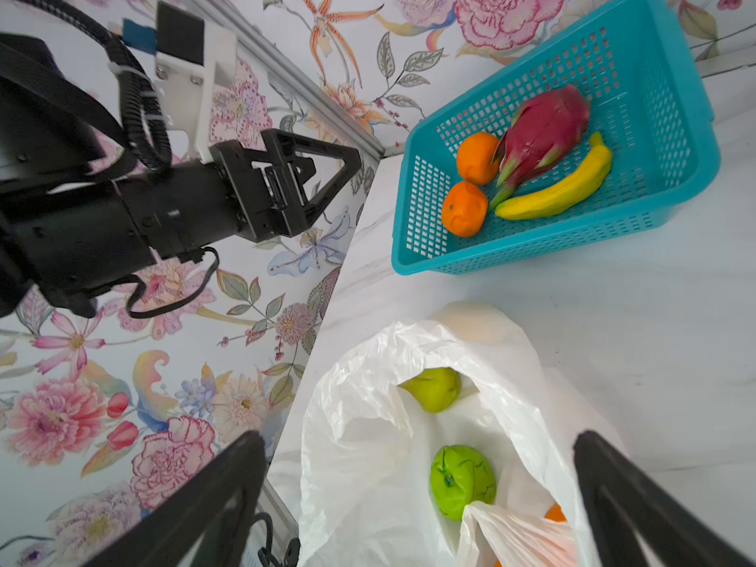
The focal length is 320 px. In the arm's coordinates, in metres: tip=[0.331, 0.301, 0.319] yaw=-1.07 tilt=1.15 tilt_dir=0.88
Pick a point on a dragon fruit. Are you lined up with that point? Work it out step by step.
Dragon fruit: at (551, 119)
Where the gripper would land if it went straight down: (557, 460)
Error right in the image: about 0.046 m
Error up in the image: about 0.346 m
Image right, in the arm's axes = (cos(yaw), sin(yaw)) = (cos(-1.07), sin(-1.07)) = (0.480, -0.877)
Image up, in the arm's axes = (-sin(yaw), cos(yaw)) = (0.877, 0.480)
Move = error right * image right + error up * image up = 0.046 * (0.480, -0.877) + 0.346 * (0.877, 0.480) = (0.326, 0.126) m
New position = tip + move = (0.331, 0.301) + (0.326, 0.126) = (0.657, 0.427) m
Length of the move = sqrt(0.326^2 + 0.126^2) = 0.350 m
Lined up (within 0.02 m)? 0.350 >= 0.02, so no
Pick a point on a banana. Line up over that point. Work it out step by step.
Banana: at (545, 203)
Where the gripper would land if it went straight down: (557, 460)
Error right in the image: about 0.005 m (as if seen from straight overhead; perspective puts the point's pixel left of the landing spot)
Error up in the image: about 0.273 m
Image right, in the arm's axes = (cos(yaw), sin(yaw)) = (cos(-1.07), sin(-1.07)) = (0.480, -0.877)
Image up, in the arm's axes = (-sin(yaw), cos(yaw)) = (0.877, 0.480)
Move = error right * image right + error up * image up = 0.005 * (0.480, -0.877) + 0.273 * (0.877, 0.480) = (0.242, 0.127) m
New position = tip + move = (0.331, 0.301) + (0.242, 0.127) = (0.573, 0.428) m
Length of the move = sqrt(0.242^2 + 0.127^2) = 0.273 m
Lined up before moving (within 0.02 m)? 0.273 >= 0.02, so no
